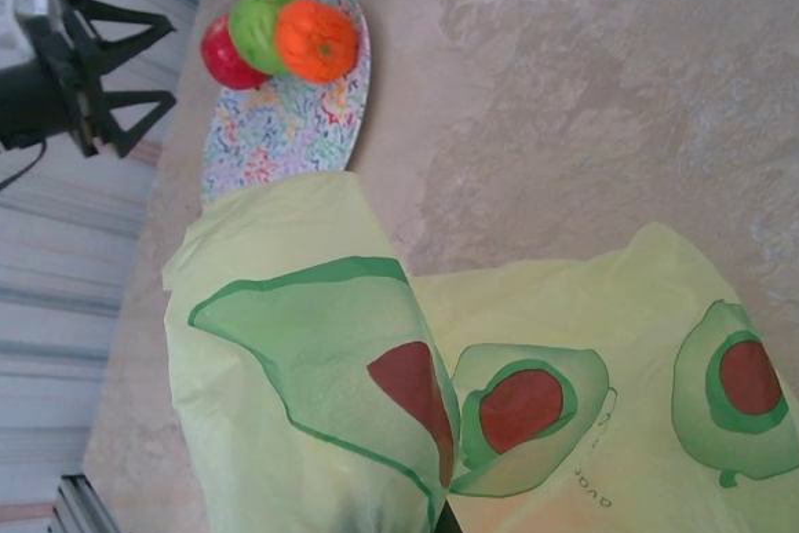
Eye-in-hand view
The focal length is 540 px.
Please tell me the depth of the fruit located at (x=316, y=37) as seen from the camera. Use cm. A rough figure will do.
Around 39 centimetres.

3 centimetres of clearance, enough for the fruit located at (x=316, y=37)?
no

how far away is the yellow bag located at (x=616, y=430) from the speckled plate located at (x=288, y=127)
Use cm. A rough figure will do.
Roughly 37 centimetres.

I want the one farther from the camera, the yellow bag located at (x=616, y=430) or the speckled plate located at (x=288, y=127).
Farther: the speckled plate

